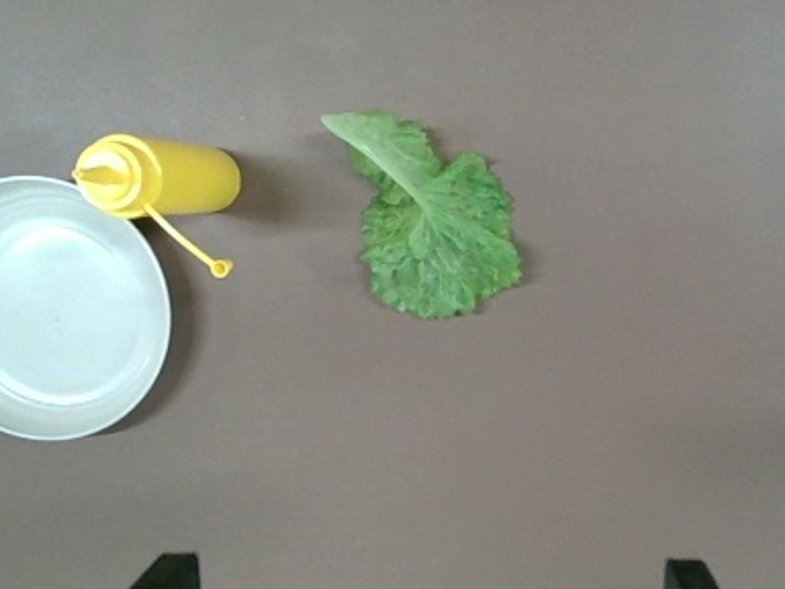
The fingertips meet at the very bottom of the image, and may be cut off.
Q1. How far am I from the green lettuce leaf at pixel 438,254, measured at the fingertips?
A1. around 0.42 m

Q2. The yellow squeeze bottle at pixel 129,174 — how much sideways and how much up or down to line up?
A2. left by 0.19 m, then up by 0.09 m

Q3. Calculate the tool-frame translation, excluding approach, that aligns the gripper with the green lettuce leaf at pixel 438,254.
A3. left by 0.02 m, then up by 0.04 m

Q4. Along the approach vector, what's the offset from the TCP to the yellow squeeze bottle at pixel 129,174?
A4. around 0.29 m

